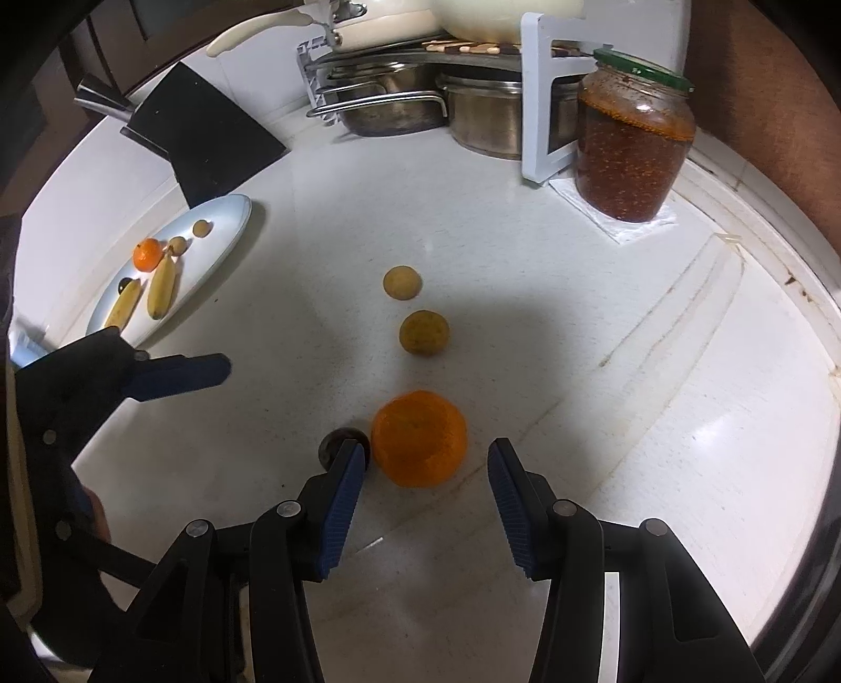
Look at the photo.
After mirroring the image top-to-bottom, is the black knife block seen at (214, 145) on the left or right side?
left
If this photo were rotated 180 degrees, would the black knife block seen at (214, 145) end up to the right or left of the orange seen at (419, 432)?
right
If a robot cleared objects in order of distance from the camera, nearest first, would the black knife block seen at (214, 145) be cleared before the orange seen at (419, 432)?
no
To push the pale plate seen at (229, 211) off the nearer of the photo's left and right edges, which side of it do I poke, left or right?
right
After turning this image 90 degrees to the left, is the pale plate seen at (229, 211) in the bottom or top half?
bottom
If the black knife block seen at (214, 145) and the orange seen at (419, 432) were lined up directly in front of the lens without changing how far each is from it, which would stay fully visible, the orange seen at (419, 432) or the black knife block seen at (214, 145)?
the orange
